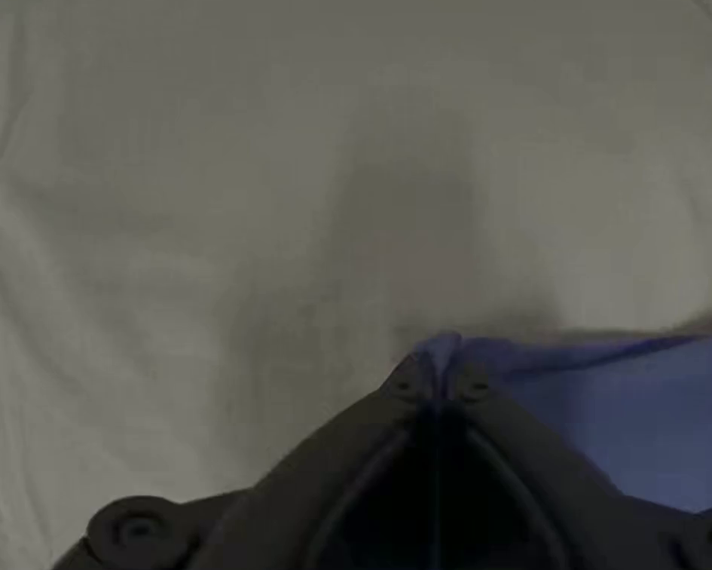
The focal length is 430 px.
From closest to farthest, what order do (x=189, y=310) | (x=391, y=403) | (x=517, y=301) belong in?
(x=391, y=403)
(x=517, y=301)
(x=189, y=310)

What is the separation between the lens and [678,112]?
0.133 meters

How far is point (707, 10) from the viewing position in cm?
14.9

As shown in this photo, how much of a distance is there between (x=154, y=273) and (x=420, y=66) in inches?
5.50

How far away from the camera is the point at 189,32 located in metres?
0.213

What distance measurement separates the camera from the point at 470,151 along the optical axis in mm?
147

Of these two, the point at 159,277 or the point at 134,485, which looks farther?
the point at 159,277

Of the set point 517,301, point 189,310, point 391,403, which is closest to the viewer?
point 391,403

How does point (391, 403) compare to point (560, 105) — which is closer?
point (391, 403)

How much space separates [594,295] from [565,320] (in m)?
0.013

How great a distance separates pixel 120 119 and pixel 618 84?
0.802 ft

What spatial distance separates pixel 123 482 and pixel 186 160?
0.428ft

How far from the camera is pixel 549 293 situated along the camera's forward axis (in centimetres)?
12.4

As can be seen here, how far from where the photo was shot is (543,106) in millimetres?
147

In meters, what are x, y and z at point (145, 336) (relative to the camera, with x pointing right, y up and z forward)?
(-0.078, -0.022, 0.150)

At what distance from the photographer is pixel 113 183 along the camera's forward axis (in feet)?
0.587

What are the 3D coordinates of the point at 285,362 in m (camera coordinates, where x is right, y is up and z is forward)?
(-0.022, -0.025, 0.136)

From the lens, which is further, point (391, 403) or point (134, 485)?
point (134, 485)

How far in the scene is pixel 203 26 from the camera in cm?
21.2

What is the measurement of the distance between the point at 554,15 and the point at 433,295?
0.156 m

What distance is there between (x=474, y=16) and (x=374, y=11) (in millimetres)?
52

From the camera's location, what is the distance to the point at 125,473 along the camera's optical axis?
0.134 m

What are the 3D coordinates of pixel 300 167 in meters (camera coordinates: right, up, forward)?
(-0.022, 0.044, 0.159)
